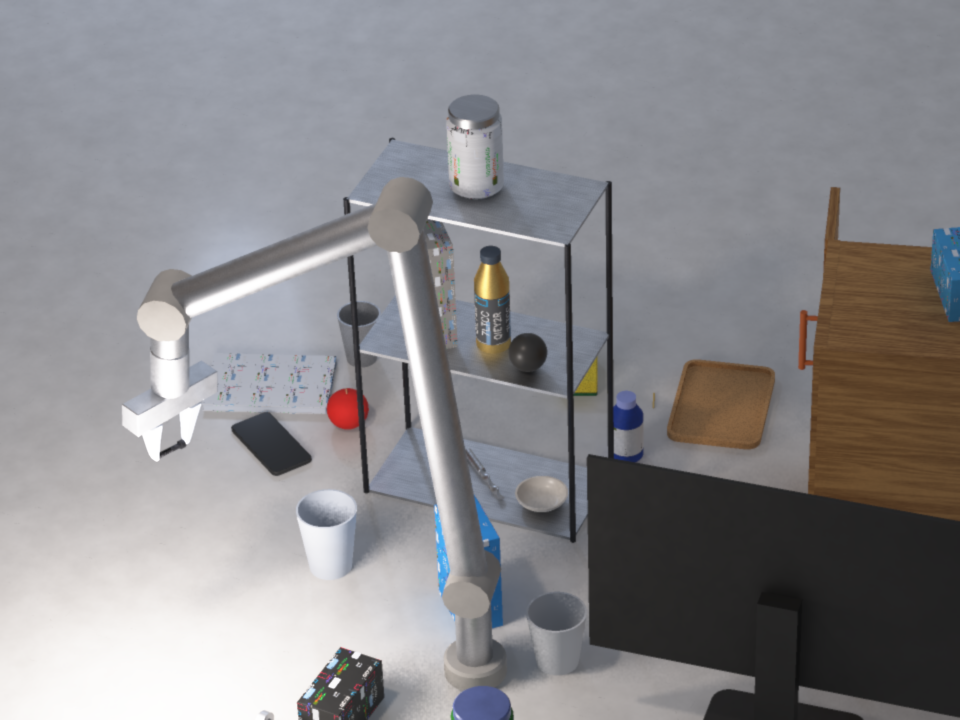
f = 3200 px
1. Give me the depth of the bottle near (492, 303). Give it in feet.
around 15.2 ft
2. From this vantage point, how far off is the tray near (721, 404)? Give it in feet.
around 16.4 ft
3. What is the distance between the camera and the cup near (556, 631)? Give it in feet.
around 14.6 ft
